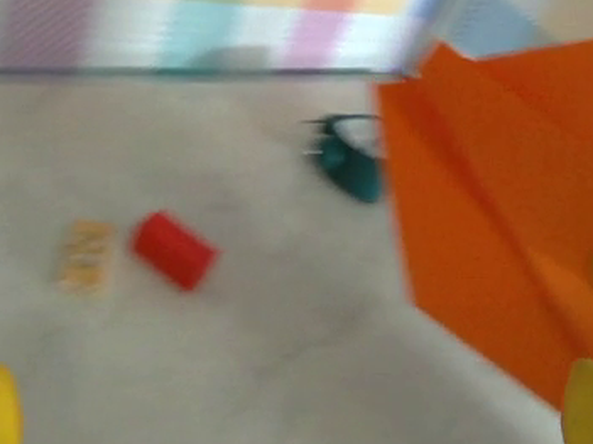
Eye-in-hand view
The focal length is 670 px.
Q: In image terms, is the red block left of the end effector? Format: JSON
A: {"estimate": true}
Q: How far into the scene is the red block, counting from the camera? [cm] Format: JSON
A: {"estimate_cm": 49.4}
